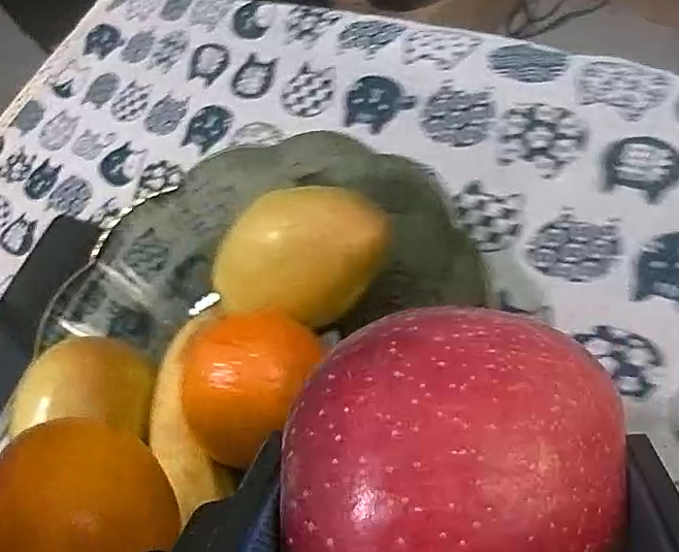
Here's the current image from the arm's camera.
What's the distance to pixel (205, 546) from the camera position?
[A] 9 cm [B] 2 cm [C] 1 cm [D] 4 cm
A
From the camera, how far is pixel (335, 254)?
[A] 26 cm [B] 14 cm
A
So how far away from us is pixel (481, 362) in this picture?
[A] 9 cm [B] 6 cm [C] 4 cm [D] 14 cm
A
